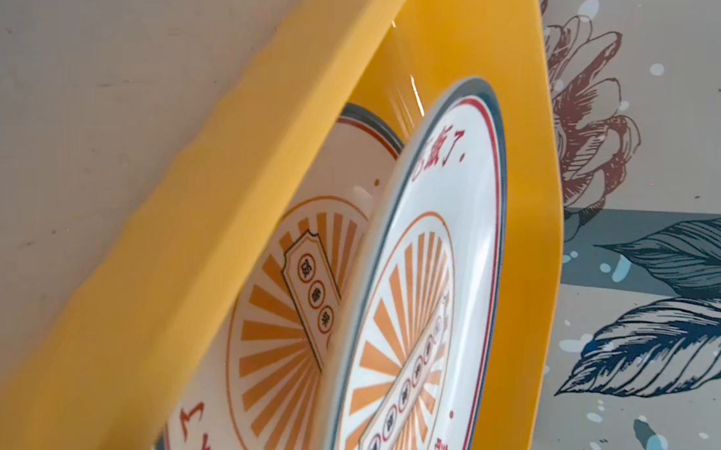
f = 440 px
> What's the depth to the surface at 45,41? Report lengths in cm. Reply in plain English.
Maybe 10.2 cm.
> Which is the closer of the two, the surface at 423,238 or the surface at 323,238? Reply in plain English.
That's the surface at 423,238.
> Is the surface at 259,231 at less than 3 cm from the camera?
no
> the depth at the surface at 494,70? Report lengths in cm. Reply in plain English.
Roughly 24.5 cm from the viewpoint.
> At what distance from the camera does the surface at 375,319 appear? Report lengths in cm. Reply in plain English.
Approximately 12.9 cm.
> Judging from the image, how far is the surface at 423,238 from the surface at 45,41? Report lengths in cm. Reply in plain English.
approx 12.2 cm
